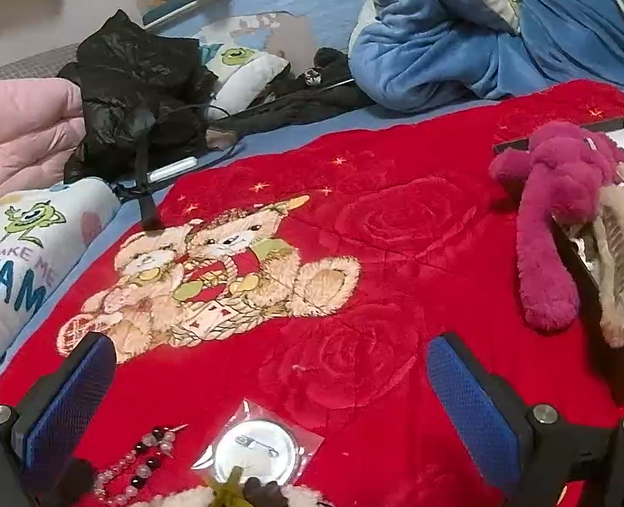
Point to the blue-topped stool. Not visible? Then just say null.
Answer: null
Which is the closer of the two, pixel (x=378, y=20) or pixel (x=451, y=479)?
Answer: pixel (x=451, y=479)
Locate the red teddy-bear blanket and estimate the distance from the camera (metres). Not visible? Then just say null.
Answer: (x=332, y=252), 0.380 m
